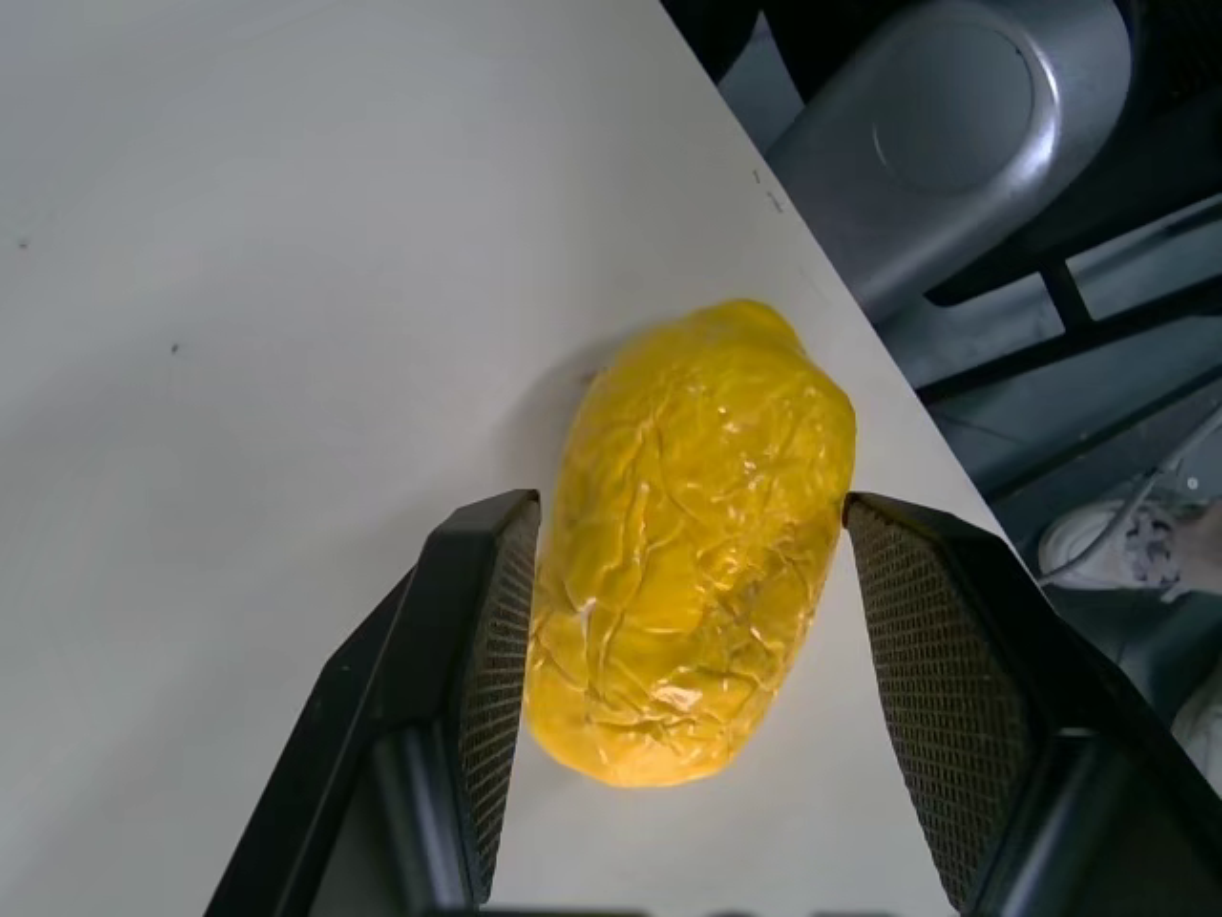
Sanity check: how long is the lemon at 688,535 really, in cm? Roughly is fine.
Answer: around 7 cm
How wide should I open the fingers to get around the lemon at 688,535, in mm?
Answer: around 41 mm
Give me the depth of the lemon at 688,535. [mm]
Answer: around 100 mm
